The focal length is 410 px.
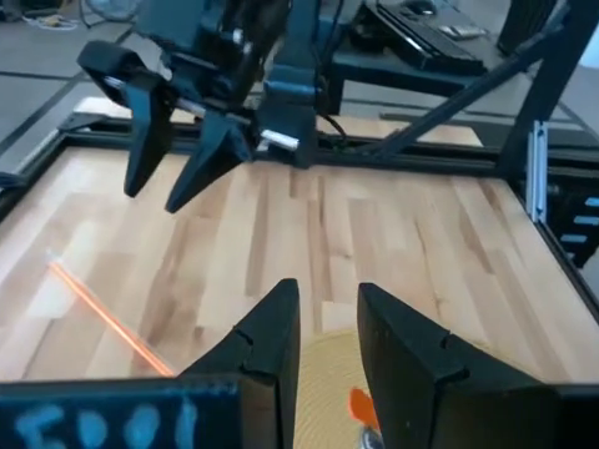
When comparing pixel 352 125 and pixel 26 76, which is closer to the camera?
pixel 352 125

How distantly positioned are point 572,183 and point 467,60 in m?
0.340

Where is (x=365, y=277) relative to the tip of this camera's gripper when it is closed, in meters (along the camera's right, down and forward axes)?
(0.068, 0.043, 0.372)

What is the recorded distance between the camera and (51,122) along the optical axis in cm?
231.3

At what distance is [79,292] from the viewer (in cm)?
43.0

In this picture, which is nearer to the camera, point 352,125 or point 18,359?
point 18,359

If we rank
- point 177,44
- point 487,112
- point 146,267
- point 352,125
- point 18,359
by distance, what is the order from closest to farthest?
point 177,44 < point 18,359 < point 146,267 < point 352,125 < point 487,112

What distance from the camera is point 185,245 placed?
1.633 feet

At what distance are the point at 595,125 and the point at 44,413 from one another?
322.8cm

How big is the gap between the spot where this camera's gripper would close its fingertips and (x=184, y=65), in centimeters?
24.3

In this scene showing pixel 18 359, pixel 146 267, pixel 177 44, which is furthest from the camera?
pixel 146 267

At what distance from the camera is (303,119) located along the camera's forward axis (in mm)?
278

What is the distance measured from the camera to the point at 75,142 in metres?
0.641

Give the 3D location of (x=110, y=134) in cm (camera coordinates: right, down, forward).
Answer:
(-30.5, -14.6, 64.8)

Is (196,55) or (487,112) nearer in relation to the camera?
(196,55)

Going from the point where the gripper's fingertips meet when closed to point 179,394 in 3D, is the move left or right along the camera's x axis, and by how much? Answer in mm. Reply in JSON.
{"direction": "left", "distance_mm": 20}

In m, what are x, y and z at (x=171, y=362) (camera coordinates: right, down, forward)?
(-0.121, 0.130, 0.379)

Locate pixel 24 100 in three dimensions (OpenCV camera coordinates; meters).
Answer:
(-1.712, -0.772, 2.485)

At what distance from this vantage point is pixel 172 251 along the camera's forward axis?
0.489 metres

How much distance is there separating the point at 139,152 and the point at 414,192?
437 millimetres

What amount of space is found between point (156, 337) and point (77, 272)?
0.439ft

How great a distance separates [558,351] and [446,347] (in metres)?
0.445

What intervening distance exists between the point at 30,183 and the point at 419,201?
1.822 feet

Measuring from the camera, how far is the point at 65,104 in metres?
2.484

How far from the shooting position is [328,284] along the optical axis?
1.532 ft

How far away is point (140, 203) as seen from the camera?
1.802ft

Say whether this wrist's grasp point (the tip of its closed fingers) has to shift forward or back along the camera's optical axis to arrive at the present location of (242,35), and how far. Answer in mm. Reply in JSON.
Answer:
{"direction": "forward", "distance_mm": 164}
